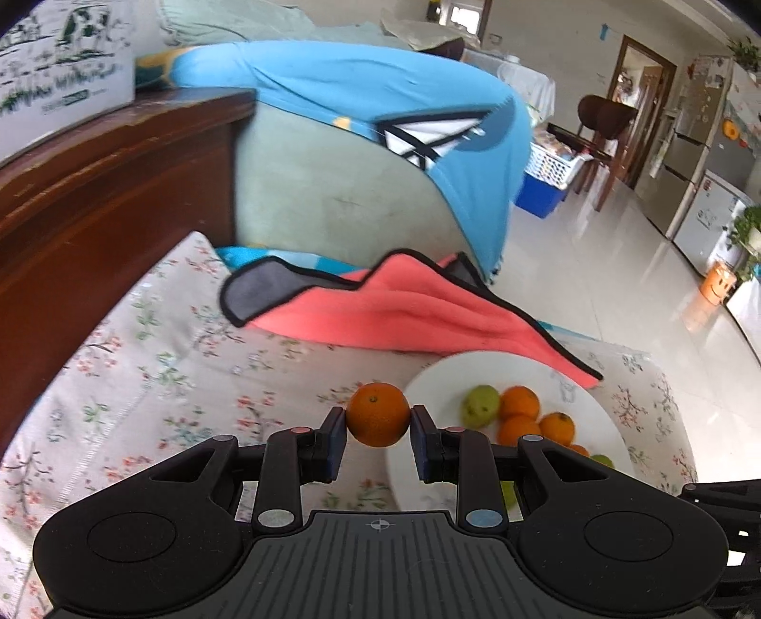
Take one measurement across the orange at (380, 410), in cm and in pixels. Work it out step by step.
Physical size ≈ 2.6 cm
Endpoints: (364, 443), (393, 385)
Size in the image = √((393 − 364)² + (443 − 385)²) = 65 px
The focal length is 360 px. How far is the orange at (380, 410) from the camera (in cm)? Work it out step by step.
Depth = focal length × physical size ÷ size in the image = 360 × 2.6 ÷ 65 = 14.4 cm
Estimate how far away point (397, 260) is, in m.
0.325
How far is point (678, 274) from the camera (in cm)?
163.7
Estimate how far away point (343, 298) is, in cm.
27.9
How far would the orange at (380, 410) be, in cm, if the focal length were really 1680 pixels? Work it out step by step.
Depth = focal length × physical size ÷ size in the image = 1680 × 2.6 ÷ 65 = 67.2 cm
